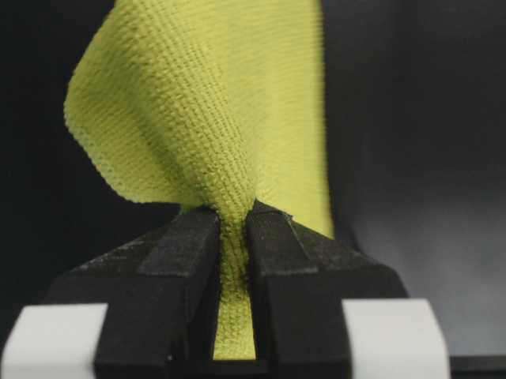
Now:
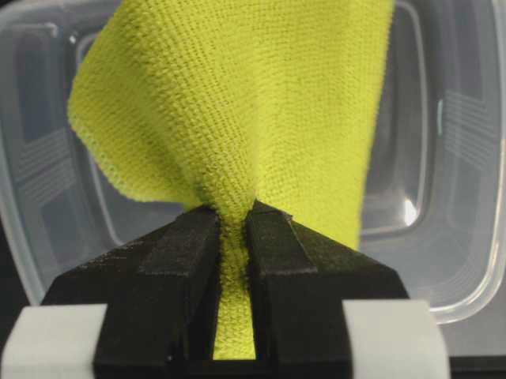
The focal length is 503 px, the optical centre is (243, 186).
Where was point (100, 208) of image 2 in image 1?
out of view
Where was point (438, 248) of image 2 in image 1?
out of view
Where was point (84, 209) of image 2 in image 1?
out of view
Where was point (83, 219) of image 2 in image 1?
out of view
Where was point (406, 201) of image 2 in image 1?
out of view
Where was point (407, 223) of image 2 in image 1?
out of view
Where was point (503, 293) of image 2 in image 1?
out of view
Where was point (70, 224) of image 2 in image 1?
out of view
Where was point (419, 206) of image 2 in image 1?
out of view
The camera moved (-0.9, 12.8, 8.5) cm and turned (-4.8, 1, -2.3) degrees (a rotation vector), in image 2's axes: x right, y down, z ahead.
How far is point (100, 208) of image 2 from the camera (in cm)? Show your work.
Same point in image 1: out of view, so can't triangulate
Estimated depth ≈ 26.2 cm
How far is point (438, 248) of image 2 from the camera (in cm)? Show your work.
Same point in image 1: out of view, so can't triangulate
Estimated depth ≈ 25.2 cm
